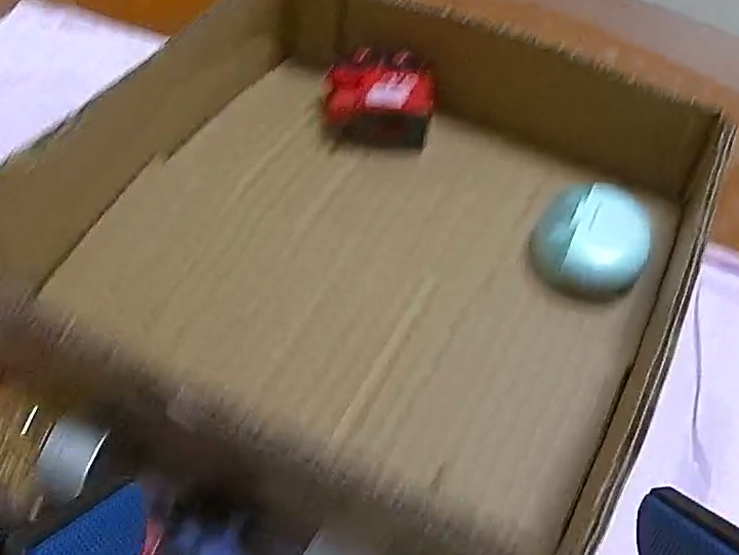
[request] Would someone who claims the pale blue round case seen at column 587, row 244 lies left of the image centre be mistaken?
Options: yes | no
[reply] yes
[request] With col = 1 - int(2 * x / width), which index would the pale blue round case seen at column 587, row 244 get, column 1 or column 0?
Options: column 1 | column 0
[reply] column 0
